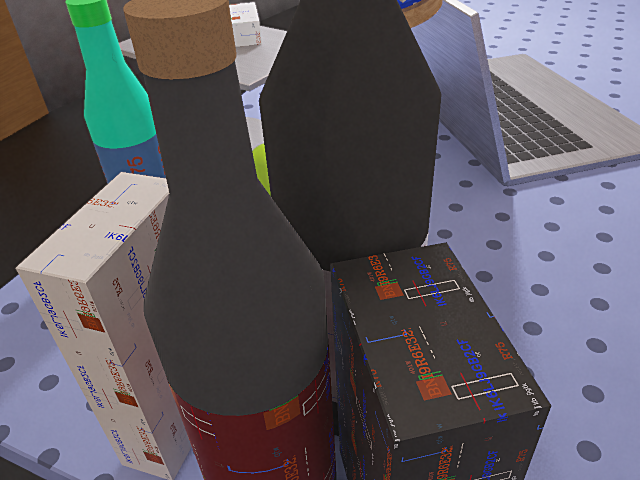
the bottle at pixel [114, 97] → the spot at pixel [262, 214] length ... 32.2 centimetres
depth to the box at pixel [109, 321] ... 26.7 centimetres
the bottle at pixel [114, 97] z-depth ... 45.7 centimetres
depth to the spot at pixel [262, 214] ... 19.6 centimetres
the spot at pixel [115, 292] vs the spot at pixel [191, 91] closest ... the spot at pixel [191, 91]
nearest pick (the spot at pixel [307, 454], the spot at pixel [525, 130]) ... the spot at pixel [307, 454]
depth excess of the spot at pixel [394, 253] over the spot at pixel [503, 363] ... 5.4 centimetres
